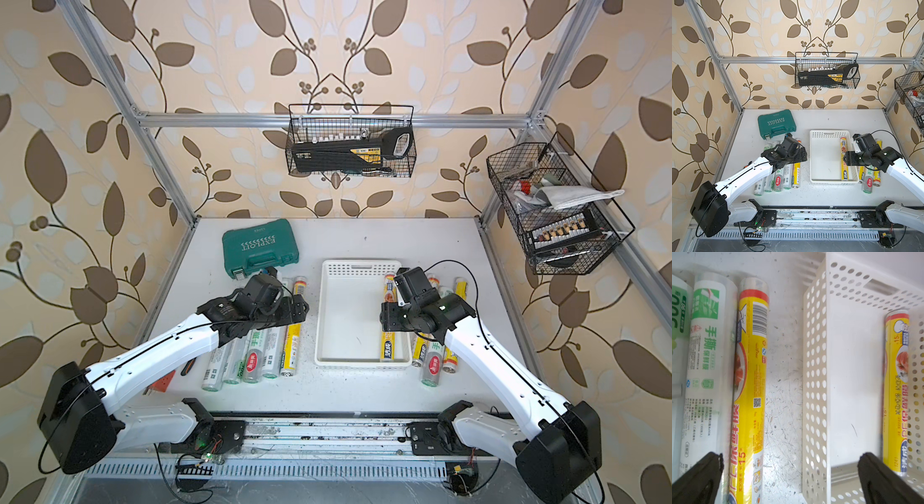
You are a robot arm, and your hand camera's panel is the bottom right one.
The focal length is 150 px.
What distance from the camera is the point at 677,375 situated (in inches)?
5.65

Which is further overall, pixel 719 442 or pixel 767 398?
pixel 767 398

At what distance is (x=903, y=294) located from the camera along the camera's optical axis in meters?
0.275

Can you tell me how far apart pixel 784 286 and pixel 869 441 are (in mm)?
313

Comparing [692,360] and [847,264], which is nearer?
[692,360]

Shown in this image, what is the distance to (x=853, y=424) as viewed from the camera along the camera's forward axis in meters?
0.290

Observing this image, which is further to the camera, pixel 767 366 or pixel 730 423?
pixel 767 366

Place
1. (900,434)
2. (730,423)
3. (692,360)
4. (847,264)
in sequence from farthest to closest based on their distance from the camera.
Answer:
(900,434)
(847,264)
(730,423)
(692,360)

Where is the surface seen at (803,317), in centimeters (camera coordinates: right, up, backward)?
(0.9, 9.8, -25.7)

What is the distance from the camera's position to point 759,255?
0.232 meters

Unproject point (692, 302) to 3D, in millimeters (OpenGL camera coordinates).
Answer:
(-117, 78, -157)

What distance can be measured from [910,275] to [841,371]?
0.333 meters

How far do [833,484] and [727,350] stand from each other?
254mm

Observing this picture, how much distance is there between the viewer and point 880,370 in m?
0.327

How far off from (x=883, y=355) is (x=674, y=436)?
1.223 feet

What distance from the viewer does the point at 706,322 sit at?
0.491ft

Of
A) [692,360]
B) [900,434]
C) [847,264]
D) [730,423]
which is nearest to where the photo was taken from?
[692,360]

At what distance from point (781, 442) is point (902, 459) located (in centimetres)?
22.6

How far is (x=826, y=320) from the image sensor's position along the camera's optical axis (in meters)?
0.192

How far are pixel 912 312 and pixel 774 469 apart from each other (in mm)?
381

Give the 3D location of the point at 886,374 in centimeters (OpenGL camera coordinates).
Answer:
(17.5, 0.7, -30.8)

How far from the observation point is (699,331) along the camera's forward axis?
14.8 centimetres

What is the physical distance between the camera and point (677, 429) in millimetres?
144
